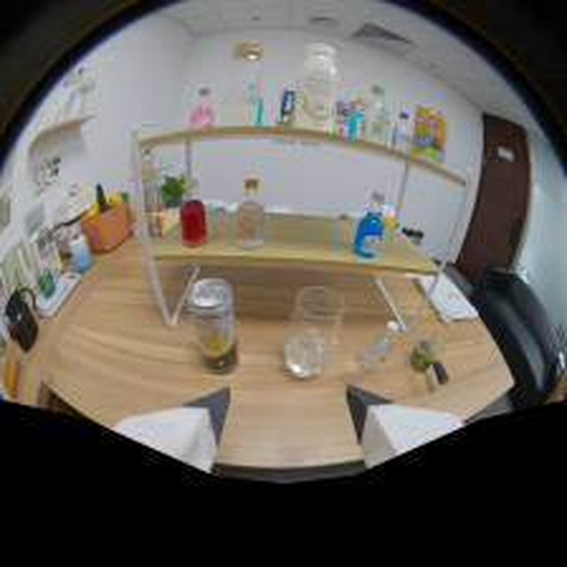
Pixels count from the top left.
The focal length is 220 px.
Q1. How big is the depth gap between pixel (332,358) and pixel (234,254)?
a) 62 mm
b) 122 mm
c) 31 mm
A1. a

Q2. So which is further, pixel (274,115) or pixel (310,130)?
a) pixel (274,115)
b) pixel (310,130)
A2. a

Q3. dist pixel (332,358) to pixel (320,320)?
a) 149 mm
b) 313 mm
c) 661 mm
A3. a

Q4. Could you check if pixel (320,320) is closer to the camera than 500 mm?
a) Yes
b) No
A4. a

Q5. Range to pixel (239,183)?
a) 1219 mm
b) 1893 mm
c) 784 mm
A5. b

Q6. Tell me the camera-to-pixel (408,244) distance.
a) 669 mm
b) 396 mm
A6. b

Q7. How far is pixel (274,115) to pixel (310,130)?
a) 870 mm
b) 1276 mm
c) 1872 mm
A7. c

